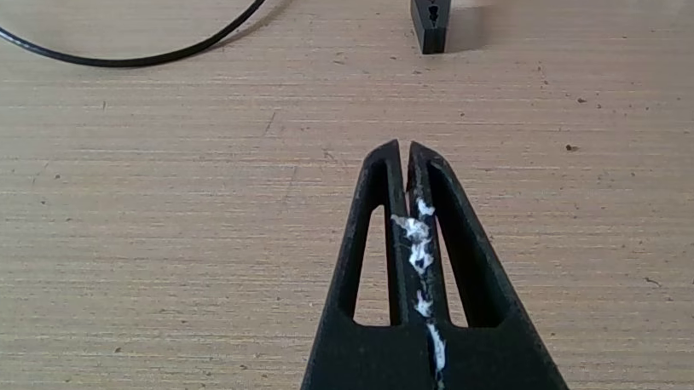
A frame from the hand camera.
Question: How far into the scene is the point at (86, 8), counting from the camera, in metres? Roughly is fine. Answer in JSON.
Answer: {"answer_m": 0.46}

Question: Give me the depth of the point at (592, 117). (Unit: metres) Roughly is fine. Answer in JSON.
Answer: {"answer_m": 0.35}

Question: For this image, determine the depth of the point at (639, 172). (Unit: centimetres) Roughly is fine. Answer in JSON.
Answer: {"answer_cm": 32}

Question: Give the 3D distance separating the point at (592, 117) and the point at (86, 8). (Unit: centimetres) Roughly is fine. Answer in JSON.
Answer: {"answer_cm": 40}

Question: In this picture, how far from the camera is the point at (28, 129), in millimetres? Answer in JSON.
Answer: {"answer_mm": 364}

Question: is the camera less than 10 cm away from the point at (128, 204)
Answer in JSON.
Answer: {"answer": false}

